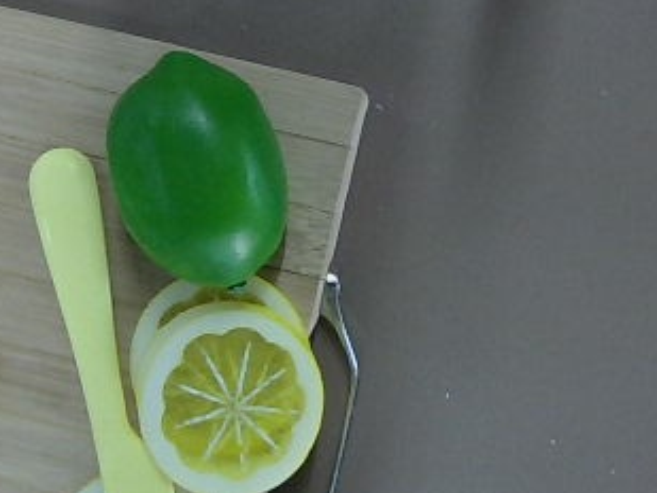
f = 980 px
- camera depth of point column 66, row 156 (centimeters): 32.8
- point column 232, row 270 range from camera (centimeters): 29.5
- point column 200, row 343 distance to camera (centimeters): 31.6
- 3D distance between point column 98, row 292 and point column 360, row 275 (centimeters): 8.6
- point column 247, row 436 to point column 200, row 343 dist (centimeters): 3.2
- point column 545, row 315 camera range (centimeters): 33.5
- point column 247, row 436 depth (centimeters): 31.6
- d(point column 232, row 270, point column 66, row 156) (centimeters): 7.6
